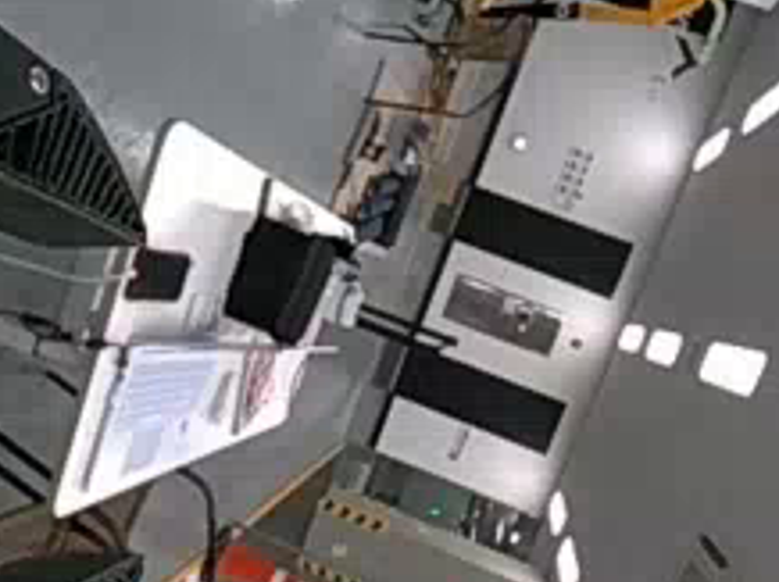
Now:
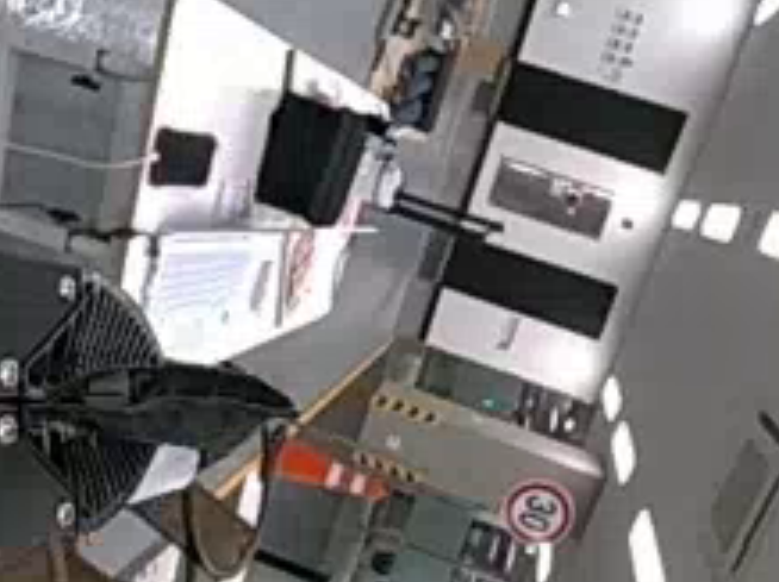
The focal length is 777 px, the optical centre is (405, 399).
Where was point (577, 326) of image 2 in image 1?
[525, 440]
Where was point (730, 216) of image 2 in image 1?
[673, 342]
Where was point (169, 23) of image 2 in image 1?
[159, 153]
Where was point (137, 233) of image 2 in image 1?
[108, 344]
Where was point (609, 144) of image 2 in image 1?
[560, 268]
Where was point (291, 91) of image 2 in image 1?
[265, 215]
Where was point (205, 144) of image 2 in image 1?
[181, 262]
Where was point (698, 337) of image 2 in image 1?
[642, 457]
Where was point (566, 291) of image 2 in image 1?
[515, 405]
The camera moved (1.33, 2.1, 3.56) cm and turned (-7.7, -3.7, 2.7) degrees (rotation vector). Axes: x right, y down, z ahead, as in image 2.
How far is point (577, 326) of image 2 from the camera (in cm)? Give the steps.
Same point in image 1: (525, 440)
Lens distortion: small
Corrected for the turn = (525, 440) rotated by (7.7, 3.7, -2.7) degrees = (577, 328)
Shift in y = 328 − 326 = 2 px, too small to triangulate
Estimated depth ≈ 922.6 cm
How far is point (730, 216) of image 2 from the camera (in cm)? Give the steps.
Same point in image 1: (673, 342)
Lens distortion: small
Corrected for the turn = (673, 342) rotated by (7.7, 3.7, -2.7) degrees = (731, 218)
Shift in y = 218 − 216 = 2 px, too small to triangulate
Estimated depth ≈ 638.1 cm
